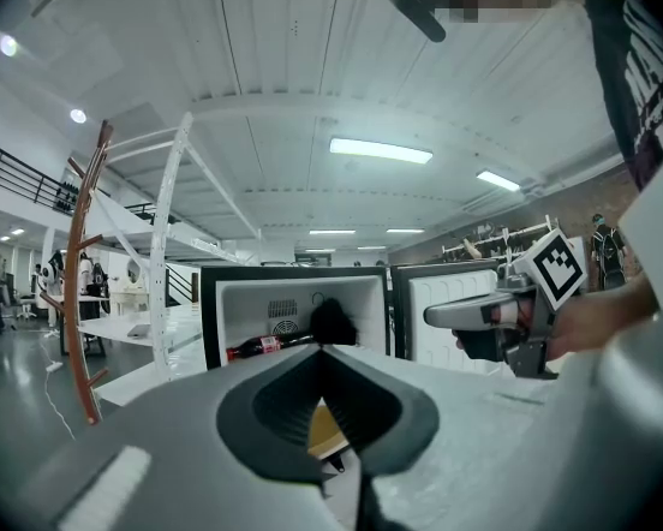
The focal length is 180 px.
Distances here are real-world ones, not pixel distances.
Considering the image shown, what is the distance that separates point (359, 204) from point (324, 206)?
77.8cm

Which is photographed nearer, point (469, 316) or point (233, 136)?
point (469, 316)

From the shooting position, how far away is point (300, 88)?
1.19 metres

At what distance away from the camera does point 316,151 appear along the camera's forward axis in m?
2.14

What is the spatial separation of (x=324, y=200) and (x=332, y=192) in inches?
12.49

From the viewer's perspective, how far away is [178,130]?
513 millimetres

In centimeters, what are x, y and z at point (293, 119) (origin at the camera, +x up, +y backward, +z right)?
(155.9, -156.2, -38.1)

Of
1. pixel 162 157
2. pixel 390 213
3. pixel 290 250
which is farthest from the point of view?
pixel 290 250

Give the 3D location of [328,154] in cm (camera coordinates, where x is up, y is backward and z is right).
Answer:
(151.7, -221.4, -2.3)

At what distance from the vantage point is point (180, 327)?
2.175ft

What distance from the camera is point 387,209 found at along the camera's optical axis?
13.688ft

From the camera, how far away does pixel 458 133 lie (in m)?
1.71

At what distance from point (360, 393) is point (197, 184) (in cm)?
132.1

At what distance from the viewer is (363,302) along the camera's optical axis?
1.639 ft

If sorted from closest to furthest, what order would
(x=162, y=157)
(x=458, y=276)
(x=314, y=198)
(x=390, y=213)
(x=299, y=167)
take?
(x=458, y=276), (x=162, y=157), (x=299, y=167), (x=314, y=198), (x=390, y=213)

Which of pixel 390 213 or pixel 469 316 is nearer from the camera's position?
pixel 469 316

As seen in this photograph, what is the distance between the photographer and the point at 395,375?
68 mm

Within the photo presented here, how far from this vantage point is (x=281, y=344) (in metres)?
0.42

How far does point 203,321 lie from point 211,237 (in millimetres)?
2436

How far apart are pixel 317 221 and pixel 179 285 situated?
3.91m

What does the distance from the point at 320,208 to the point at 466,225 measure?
12.490ft

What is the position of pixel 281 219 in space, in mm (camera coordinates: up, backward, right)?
(1198, -4462, -1286)

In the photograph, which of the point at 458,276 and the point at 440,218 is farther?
the point at 440,218
